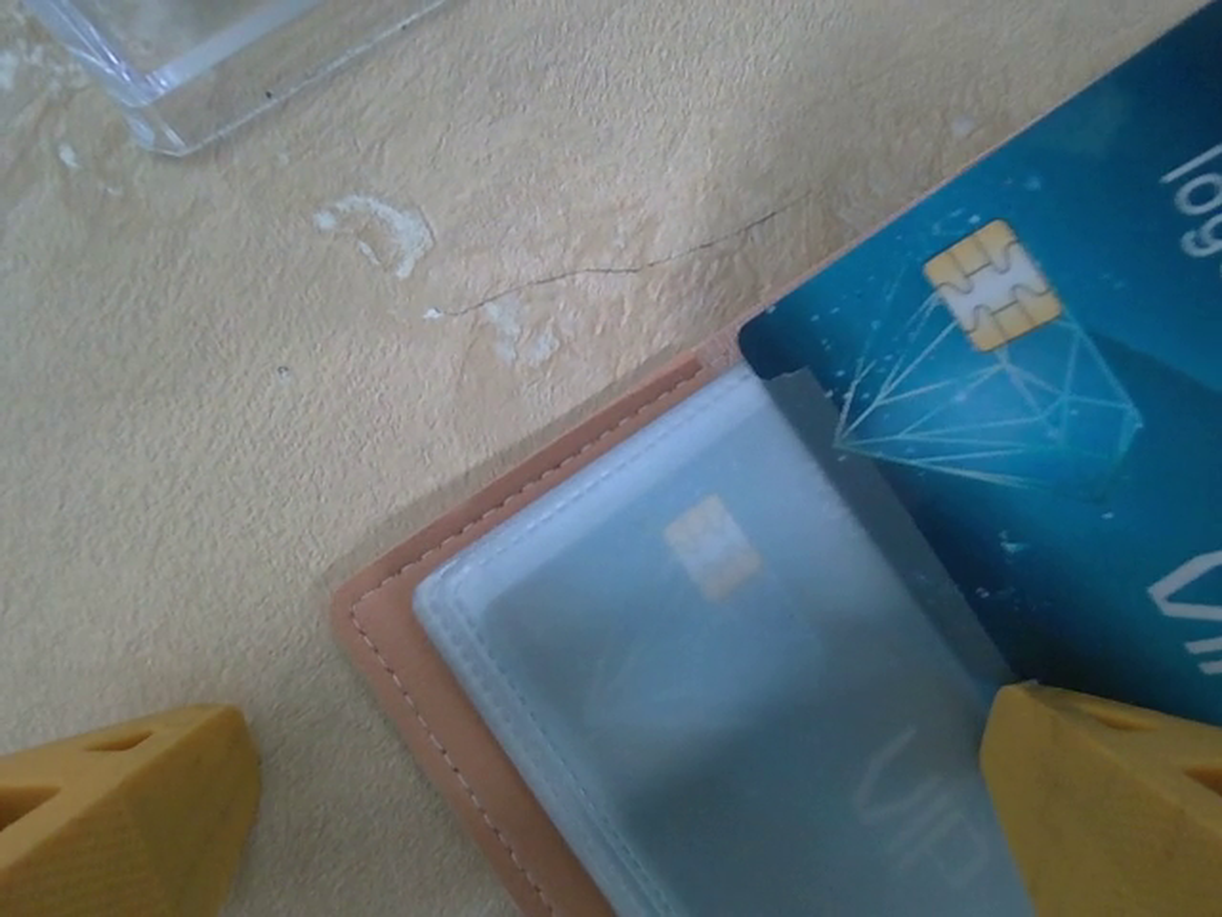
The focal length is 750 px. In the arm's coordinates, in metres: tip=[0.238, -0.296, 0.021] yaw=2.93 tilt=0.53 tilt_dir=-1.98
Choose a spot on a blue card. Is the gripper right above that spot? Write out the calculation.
Blue card: pixel (993, 423)
Where the gripper would land: (607, 719)
Gap right in the picture ≈ 0.040 m
Gap up in the picture ≈ 0.037 m
Picture right, in the arm's axes = (cos(yaw), sin(yaw)) = (cos(2.93), sin(2.93)) = (-0.978, 0.210)
Picture up, in the arm's axes = (-sin(yaw), cos(yaw)) = (-0.210, -0.978)
Move = gap right × picture right + gap up × picture up = 0.040 × (-0.978, 0.210) + 0.037 × (-0.210, -0.978) = (-0.047, -0.028) m
New position = tip + move = (0.238, -0.296) + (-0.047, -0.028) = (0.191, -0.324) m
Length of the move = √((-0.047)² + (-0.028)²) = 0.055 m
Lined up (within 0.02 m)? 0.055 ≥ 0.02, so no
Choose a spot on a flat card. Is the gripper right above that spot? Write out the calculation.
Flat card: pixel (764, 690)
Where the gripper would land: (607, 719)
Gap right in the picture ≈ 0.021 m
Gap up in the picture ≈ 0.003 m
Picture right, in the arm's axes = (cos(yaw), sin(yaw)) = (cos(2.93), sin(2.93)) = (-0.978, 0.210)
Picture up, in the arm's axes = (-sin(yaw), cos(yaw)) = (-0.210, -0.978)
Move = gap right × picture right + gap up × picture up = 0.021 × (-0.978, 0.210) + 0.003 × (-0.210, -0.978) = (-0.021, 0.001) m
New position = tip + move = (0.238, -0.296) + (-0.021, 0.001) = (0.217, -0.295) m
Length of the move = √((-0.021)² + 0.001²) = 0.021 m
Lined up (within 0.02 m)? 0.021 ≥ 0.02, so no
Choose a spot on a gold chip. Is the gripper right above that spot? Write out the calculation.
Gold chip: pixel (991, 287)
Where the gripper would land: (607, 719)
Gap right in the picture ≈ 0.038 m
Gap up in the picture ≈ 0.051 m
Picture right, in the arm's axes = (cos(yaw), sin(yaw)) = (cos(2.93), sin(2.93)) = (-0.978, 0.210)
Picture up, in the arm's axes = (-sin(yaw), cos(yaw)) = (-0.210, -0.978)
Move = gap right × picture right + gap up × picture up = 0.038 × (-0.978, 0.210) + 0.051 × (-0.210, -0.978) = (-0.048, -0.042) m
New position = tip + move = (0.238, -0.296) + (-0.048, -0.042) = (0.190, -0.338) m
Length of the move = √((-0.048)² + (-0.042)²) = 0.064 m
Lined up (within 0.02 m)? 0.064 ≥ 0.02, so no
